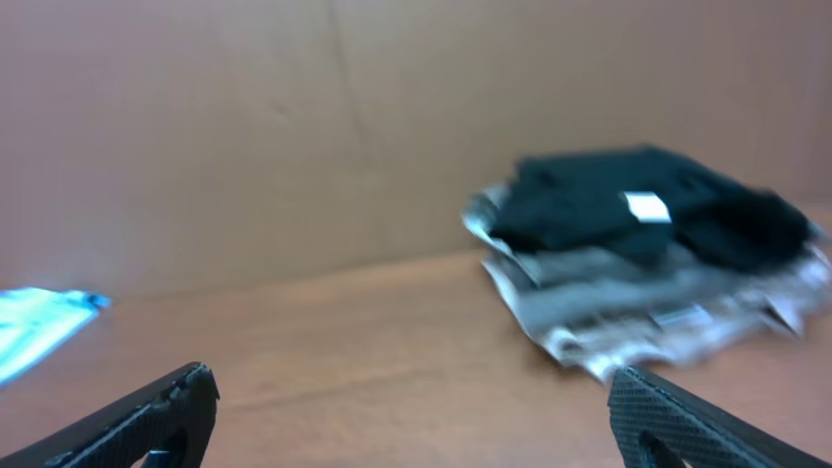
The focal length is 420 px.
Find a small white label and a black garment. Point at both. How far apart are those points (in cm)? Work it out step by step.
Small white label: pixel (648, 208), depth ≈ 36.0 cm
Black garment: pixel (564, 212), depth ≈ 37.6 cm
Difference across the image ≈ 6.7 cm
Depth difference = 37.6 - 36.0 = 1.6 cm
Distance = √(difference across the image² + depth difference²) = √(6.7² + 1.6²) = 6.9 cm
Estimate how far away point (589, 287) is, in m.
0.36
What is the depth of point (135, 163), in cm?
62.2
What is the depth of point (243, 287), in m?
0.68
